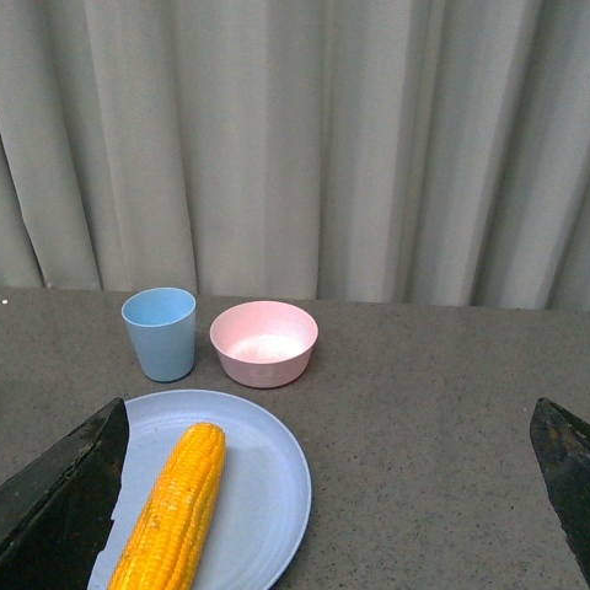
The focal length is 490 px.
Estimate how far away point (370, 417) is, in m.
0.49
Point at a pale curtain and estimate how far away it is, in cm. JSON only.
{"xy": [293, 137], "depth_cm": 58.0}
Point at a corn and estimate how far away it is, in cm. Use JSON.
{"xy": [170, 509], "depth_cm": 34.1}
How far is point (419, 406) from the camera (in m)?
0.51
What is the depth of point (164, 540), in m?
0.32
